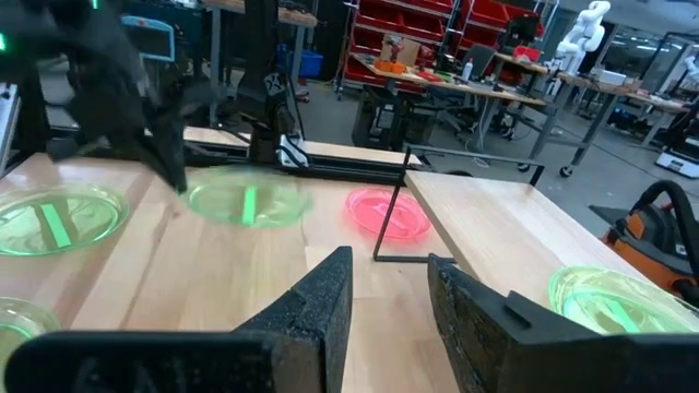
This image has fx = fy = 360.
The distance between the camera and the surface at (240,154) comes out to 66.7 cm.
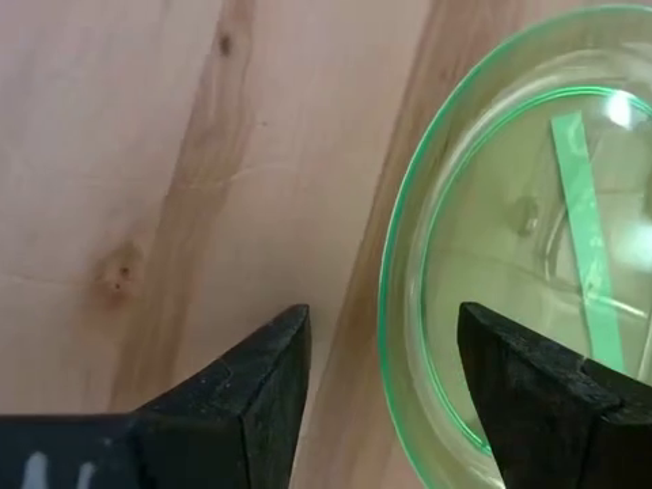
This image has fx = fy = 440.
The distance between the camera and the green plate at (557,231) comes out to 13.1 cm.
